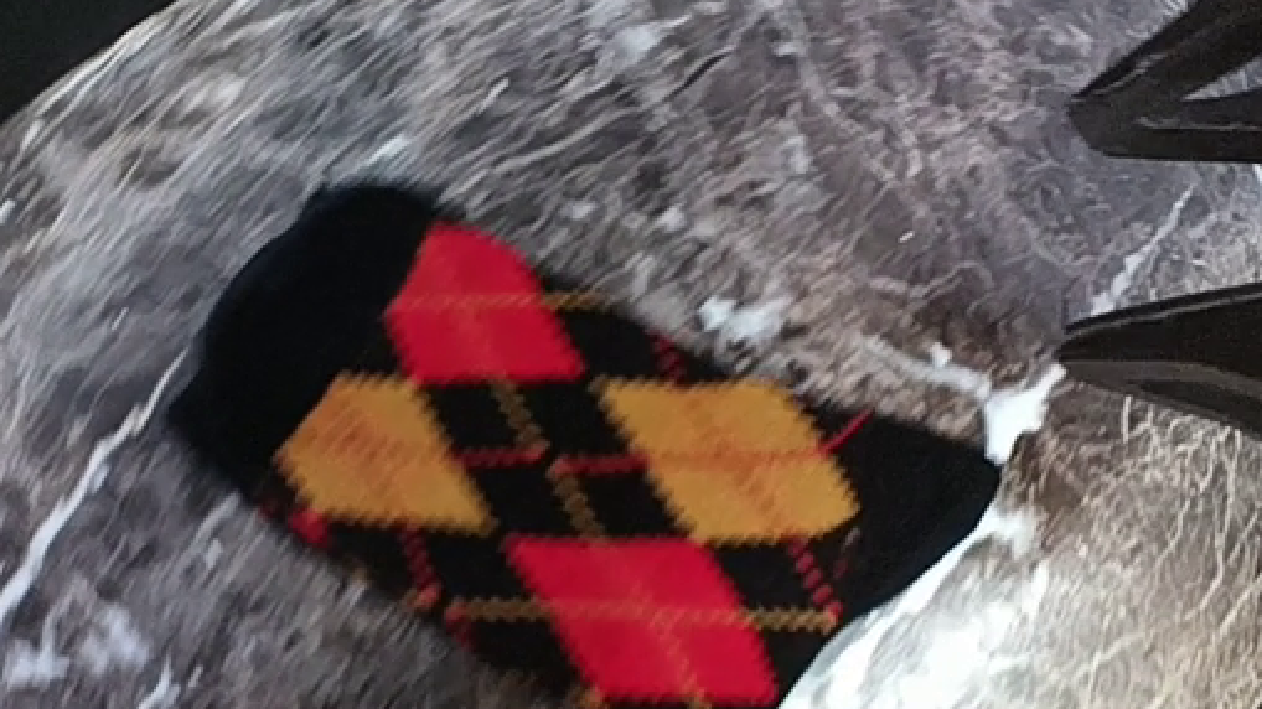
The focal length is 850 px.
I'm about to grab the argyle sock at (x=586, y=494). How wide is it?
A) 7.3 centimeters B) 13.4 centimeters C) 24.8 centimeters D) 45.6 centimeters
A) 7.3 centimeters
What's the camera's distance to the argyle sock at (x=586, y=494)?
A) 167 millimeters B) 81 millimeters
A) 167 millimeters
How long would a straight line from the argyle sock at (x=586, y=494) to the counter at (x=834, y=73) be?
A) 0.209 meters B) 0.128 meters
B) 0.128 meters
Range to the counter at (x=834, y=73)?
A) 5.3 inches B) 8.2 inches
B) 8.2 inches
